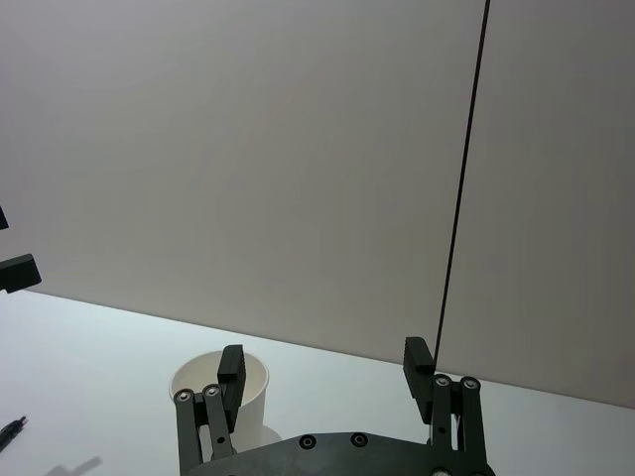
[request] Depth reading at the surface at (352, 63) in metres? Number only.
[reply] 0.437
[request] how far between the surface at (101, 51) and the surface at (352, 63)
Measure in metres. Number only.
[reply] 0.342
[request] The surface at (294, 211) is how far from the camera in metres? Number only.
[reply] 0.523
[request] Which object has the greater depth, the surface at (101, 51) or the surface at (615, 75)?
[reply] surface at (101, 51)
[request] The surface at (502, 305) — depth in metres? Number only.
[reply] 0.483
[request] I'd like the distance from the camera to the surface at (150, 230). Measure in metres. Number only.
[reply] 0.604
